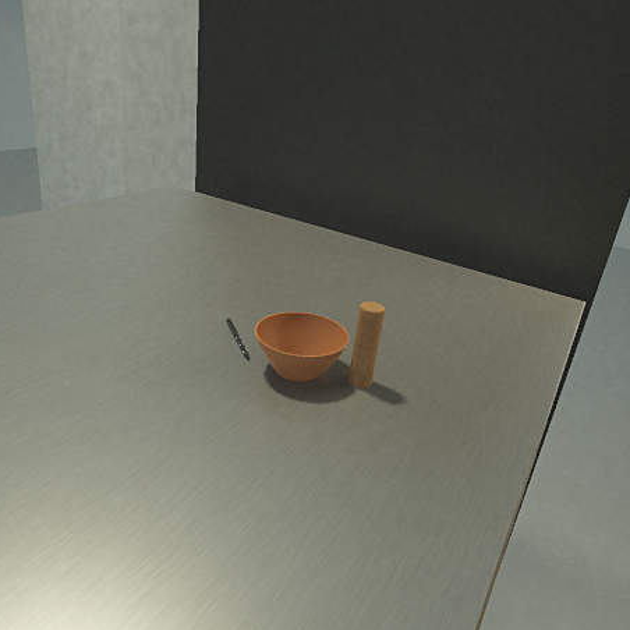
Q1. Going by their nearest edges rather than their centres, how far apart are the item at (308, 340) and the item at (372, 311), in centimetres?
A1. About 0.5 cm

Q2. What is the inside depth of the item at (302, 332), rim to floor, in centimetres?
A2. About 3.8 cm

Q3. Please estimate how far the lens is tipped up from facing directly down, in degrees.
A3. About 64°

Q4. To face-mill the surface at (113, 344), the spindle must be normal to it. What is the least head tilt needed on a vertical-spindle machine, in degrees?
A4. About 0°

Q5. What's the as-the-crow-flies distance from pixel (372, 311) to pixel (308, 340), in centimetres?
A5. About 9.8 cm

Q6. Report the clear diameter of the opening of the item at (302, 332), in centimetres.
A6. About 8.6 cm

